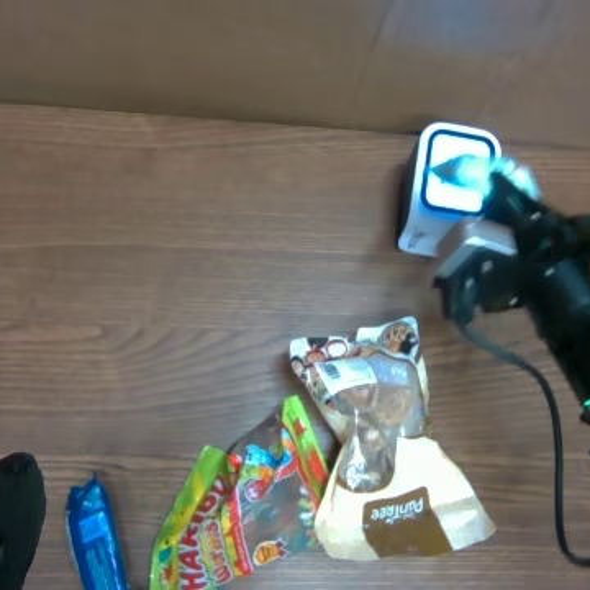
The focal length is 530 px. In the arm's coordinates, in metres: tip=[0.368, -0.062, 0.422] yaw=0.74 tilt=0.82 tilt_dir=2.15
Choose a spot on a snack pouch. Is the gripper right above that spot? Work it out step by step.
Snack pouch: at (240, 521)
Where the gripper would land: (240, 486)
Error right in the picture ≈ 0.002 m
Error up in the picture ≈ -0.028 m
Picture right, in the arm's axes = (cos(yaw), sin(yaw)) = (cos(0.74), sin(0.74)) = (0.738, 0.674)
Picture up, in the arm's axes = (-sin(yaw), cos(yaw)) = (-0.674, 0.738)
Move = error right × picture right + error up × picture up = 0.002 × (0.738, 0.674) + (-0.028) × (-0.674, 0.738) = (0.020, -0.019) m
New position = tip + move = (0.368, -0.062) + (0.020, -0.019) = (0.388, -0.081) m
Length of the move = √(0.020² + (-0.019)²) = 0.028 m
Lined up (within 0.02 m)? 0.028 ≥ 0.02, so no
